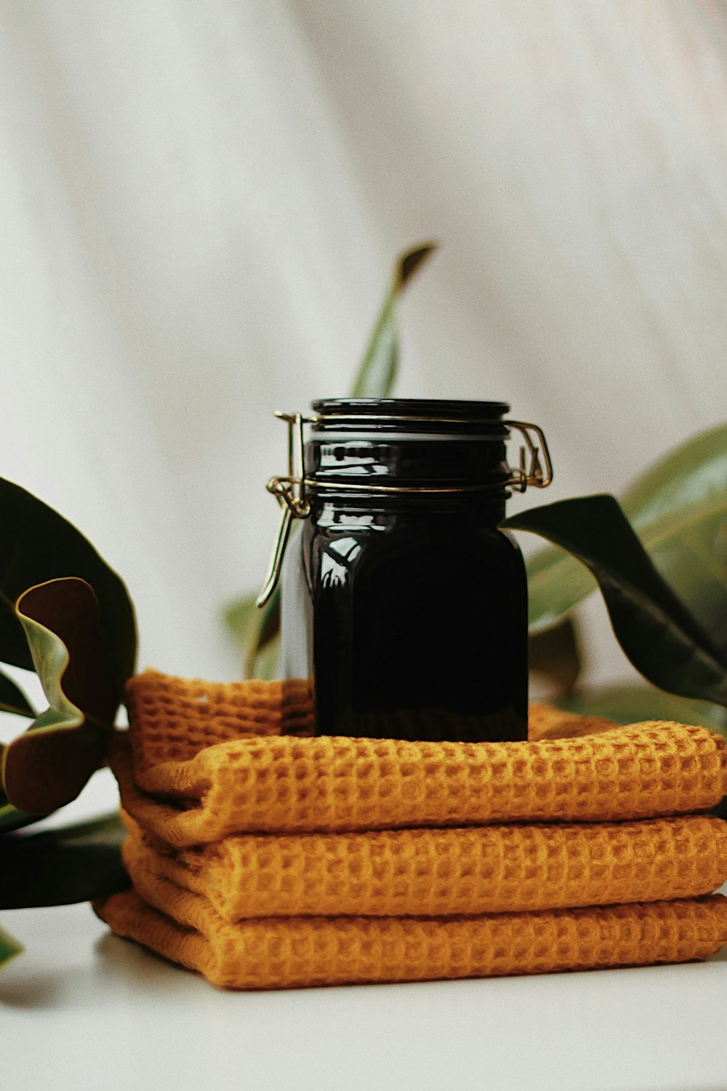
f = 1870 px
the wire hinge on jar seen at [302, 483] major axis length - 4.5 in.
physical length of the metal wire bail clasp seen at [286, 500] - 3.2 in.
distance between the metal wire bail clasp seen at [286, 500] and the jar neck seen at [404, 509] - 2.6 in.
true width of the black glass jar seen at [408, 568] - 3.9 in.
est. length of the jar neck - 3.0 in.
